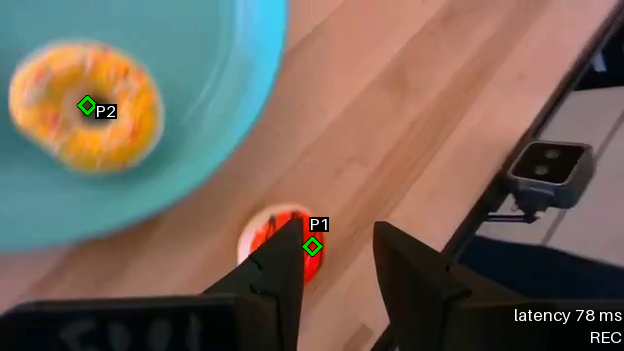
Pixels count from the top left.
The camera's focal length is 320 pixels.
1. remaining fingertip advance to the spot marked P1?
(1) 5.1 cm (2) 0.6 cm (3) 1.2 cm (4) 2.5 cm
(1) 5.1 cm
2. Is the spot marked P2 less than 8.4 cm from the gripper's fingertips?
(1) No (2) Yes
(1) No
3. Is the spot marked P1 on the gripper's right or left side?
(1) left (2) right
(1) left
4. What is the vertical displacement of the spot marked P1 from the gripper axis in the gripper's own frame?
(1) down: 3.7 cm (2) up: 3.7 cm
(1) down: 3.7 cm
